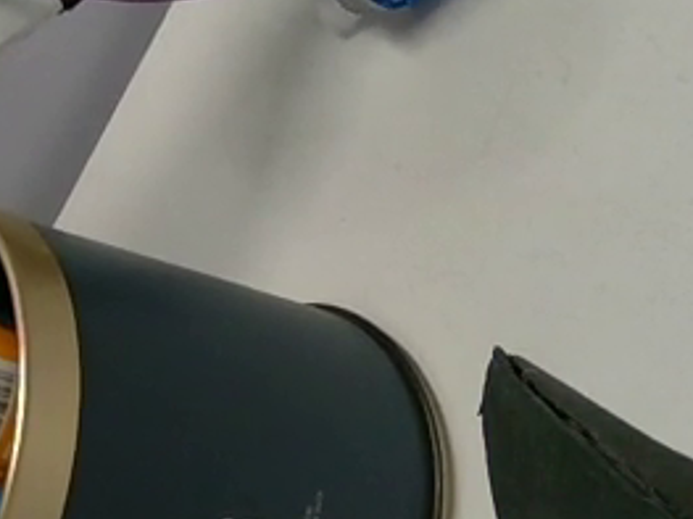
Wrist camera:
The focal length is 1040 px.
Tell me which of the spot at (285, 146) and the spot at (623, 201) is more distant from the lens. the spot at (285, 146)
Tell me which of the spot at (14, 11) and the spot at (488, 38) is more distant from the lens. the spot at (488, 38)
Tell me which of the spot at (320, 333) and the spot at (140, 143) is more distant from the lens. the spot at (140, 143)
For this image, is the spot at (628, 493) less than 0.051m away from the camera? no
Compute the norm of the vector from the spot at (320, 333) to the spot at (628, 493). 0.477m
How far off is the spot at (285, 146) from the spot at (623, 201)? 0.266m
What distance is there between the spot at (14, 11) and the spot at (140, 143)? 0.323m
